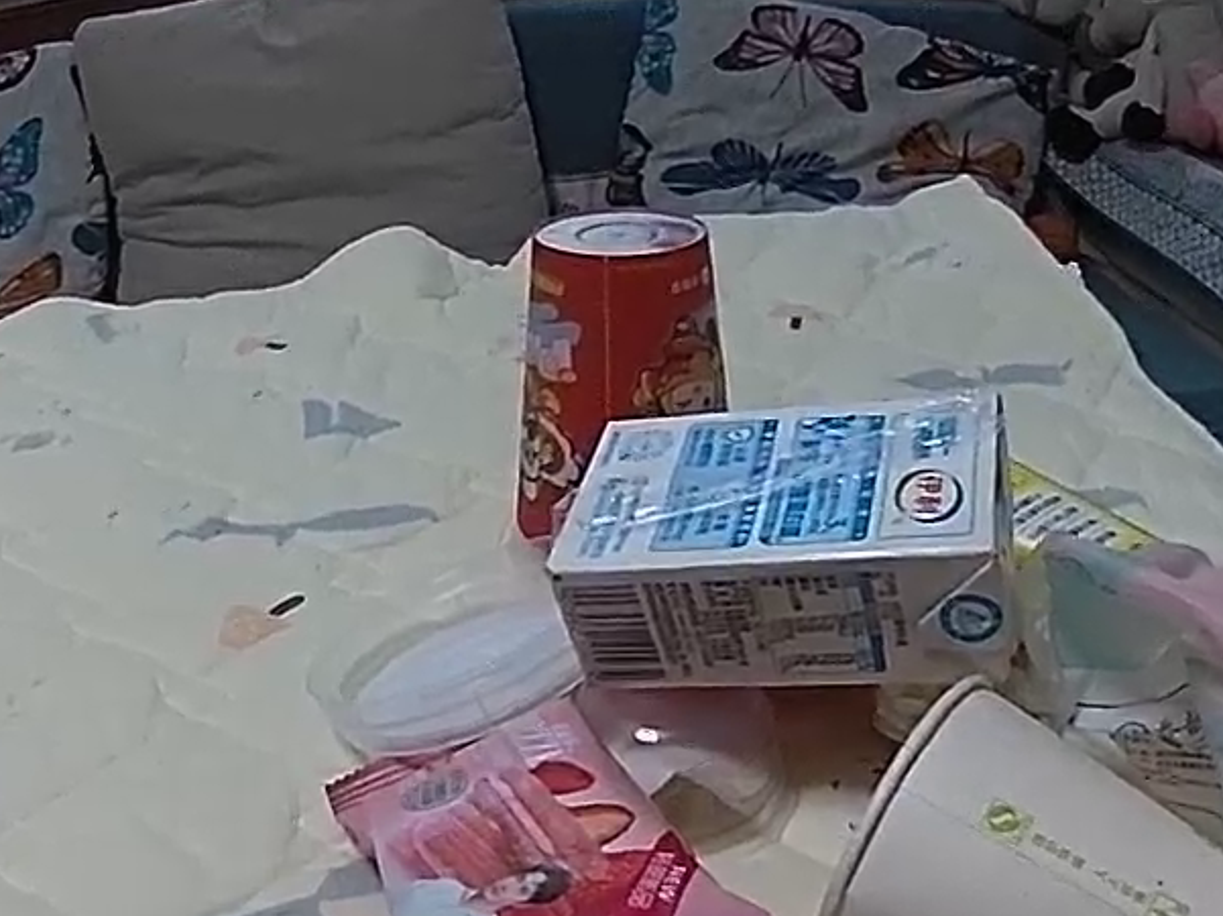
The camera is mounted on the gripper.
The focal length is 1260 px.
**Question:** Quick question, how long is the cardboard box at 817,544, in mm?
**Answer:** close to 106 mm

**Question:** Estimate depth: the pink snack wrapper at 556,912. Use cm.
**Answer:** 24.0 cm.

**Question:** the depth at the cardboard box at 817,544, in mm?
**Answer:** Somewhere near 273 mm.

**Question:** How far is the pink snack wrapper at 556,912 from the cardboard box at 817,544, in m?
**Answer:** Close to 0.099 m.

